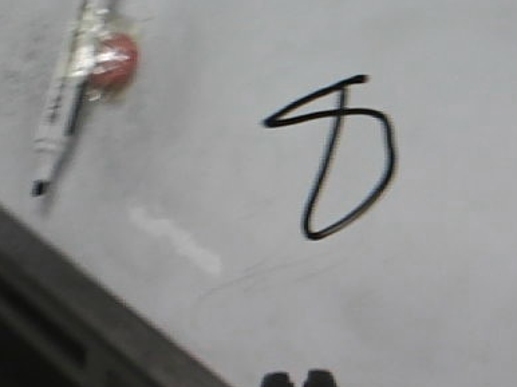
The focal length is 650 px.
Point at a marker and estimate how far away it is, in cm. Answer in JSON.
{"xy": [63, 101], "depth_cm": 34.0}
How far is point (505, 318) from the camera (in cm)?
25.1
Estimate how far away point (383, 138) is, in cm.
28.5
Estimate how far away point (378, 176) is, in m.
0.282
